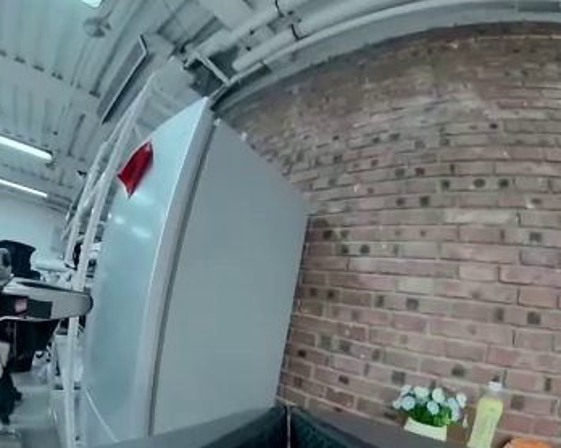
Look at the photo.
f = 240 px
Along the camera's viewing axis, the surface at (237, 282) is 64.1 cm out.
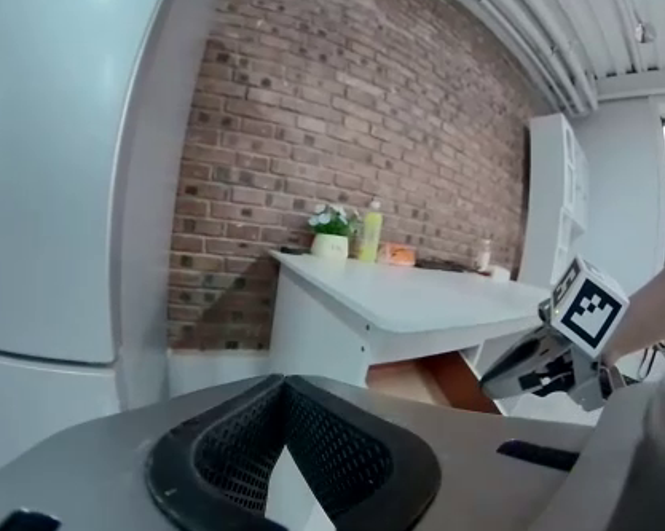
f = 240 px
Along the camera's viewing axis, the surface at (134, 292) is 22.7 cm out.
